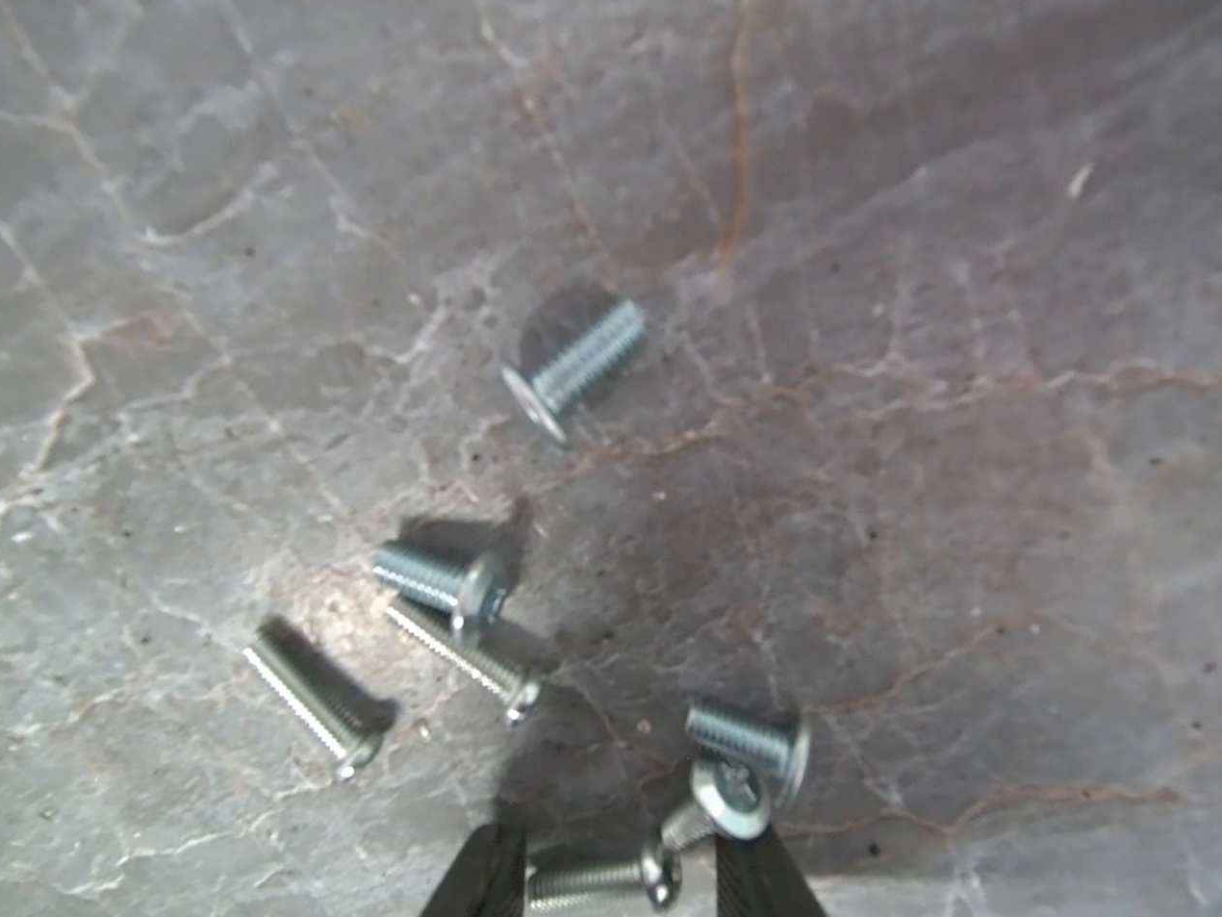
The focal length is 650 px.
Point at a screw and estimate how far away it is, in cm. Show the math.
Pixel: (604, 344)
Opposite edges: (525, 411), (635, 349)
Size in the image = √((635 - 525)² + (411 - 349)²) = 126 px
Physical size ≈ 1.4 cm
Depth = focal length × physical size / size in the image = 650 × 1.4 / 126 = 7.2 cm
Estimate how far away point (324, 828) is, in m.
0.103
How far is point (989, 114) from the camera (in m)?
0.063
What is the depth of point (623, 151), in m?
0.067
